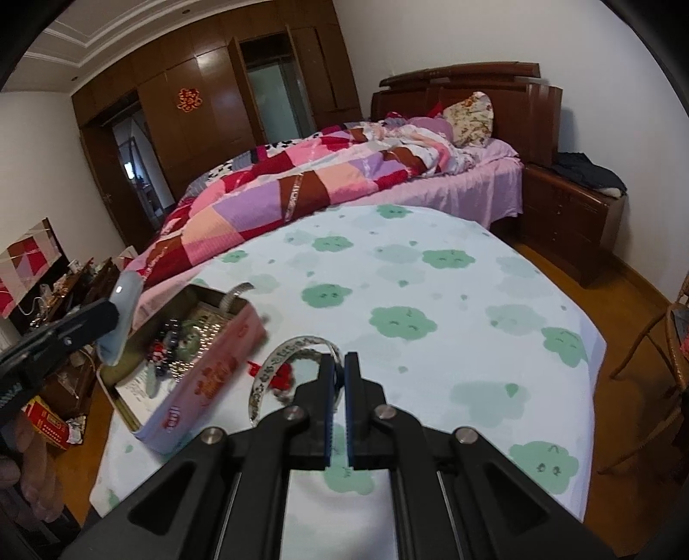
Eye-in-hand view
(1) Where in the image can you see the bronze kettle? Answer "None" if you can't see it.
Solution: None
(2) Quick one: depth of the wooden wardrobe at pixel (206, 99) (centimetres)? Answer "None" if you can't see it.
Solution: 218.9cm
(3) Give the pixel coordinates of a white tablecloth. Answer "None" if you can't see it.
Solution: (452, 301)
